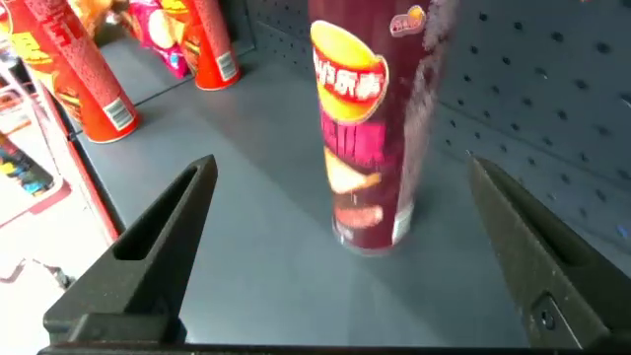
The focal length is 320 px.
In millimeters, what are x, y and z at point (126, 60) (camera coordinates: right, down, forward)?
(-323, -206, 553)

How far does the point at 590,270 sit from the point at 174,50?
1.749ft

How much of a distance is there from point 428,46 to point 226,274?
0.222 metres

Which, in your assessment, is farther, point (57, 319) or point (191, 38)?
point (191, 38)

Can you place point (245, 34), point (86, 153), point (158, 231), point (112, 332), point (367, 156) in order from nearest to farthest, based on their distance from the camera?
point (112, 332) < point (158, 231) < point (367, 156) < point (86, 153) < point (245, 34)

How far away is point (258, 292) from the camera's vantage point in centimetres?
25.5

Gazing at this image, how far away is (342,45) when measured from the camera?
5.38 inches

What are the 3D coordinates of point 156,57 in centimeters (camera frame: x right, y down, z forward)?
(-26.9, -20.8, 54.6)

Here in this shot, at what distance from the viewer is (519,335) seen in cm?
22.1

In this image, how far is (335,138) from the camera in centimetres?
18.4

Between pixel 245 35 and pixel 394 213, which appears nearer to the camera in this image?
pixel 394 213

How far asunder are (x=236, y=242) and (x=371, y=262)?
0.388 feet

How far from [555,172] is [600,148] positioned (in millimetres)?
37

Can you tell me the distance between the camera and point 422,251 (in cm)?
26.5

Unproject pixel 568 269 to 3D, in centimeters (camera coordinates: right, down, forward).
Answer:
(5.8, 2.0, 7.4)

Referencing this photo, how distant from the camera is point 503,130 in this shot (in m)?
0.276

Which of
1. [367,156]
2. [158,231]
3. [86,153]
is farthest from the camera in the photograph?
[86,153]

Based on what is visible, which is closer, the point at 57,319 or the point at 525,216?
the point at 57,319

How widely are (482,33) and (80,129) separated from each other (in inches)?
18.73

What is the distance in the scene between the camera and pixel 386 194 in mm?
208

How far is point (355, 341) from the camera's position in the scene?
22.6 cm

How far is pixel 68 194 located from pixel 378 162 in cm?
75.3

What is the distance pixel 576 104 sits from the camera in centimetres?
22.5
